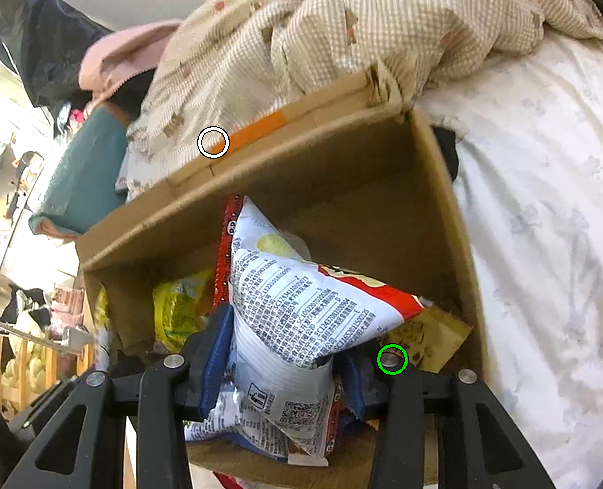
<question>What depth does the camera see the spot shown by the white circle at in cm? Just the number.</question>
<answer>42.1</answer>
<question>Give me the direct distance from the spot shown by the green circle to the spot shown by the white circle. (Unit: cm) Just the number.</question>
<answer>44.0</answer>
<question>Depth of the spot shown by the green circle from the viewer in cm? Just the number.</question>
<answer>7.7</answer>
